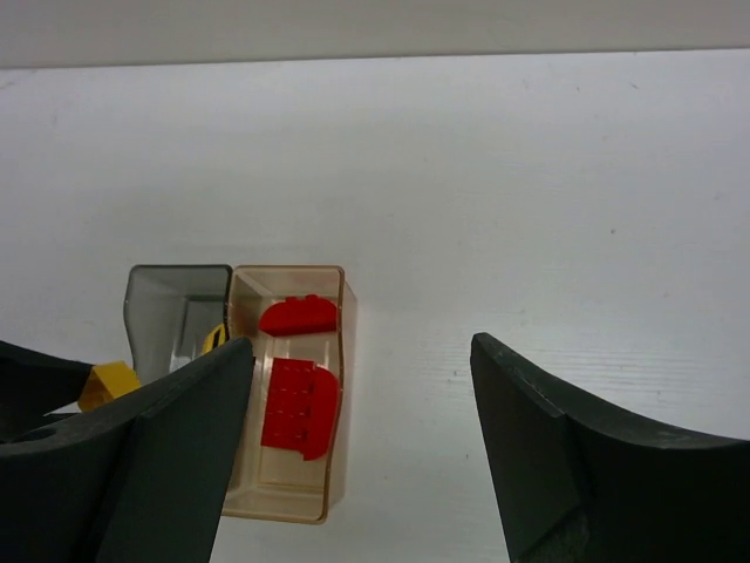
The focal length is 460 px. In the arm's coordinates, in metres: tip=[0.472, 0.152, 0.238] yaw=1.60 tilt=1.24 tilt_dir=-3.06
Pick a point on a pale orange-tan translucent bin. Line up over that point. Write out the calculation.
Pale orange-tan translucent bin: pixel (274, 486)
Spot straight below the gripper: (412, 408)
Gap right in the image ≈ -0.103 m
Gap up in the image ≈ -0.053 m
Image right, in the arm's axes = (cos(yaw), sin(yaw)) = (cos(1.60), sin(1.60)) = (-0.029, 1.000)
Image up, in the arm's axes = (-sin(yaw), cos(yaw)) = (-1.000, -0.029)
Move = gap right * image right + gap up * image up = -0.103 * (-0.029, 1.000) + (-0.053) * (-1.000, -0.029) = (0.056, -0.101) m
Goal = tip + move = (0.472, 0.152) + (0.056, -0.101) = (0.528, 0.051) m
Distance to move = sqrt(0.056^2 + (-0.101)^2) = 0.115 m
Lined up before moving (within 0.02 m)? 0.115 >= 0.02, so no
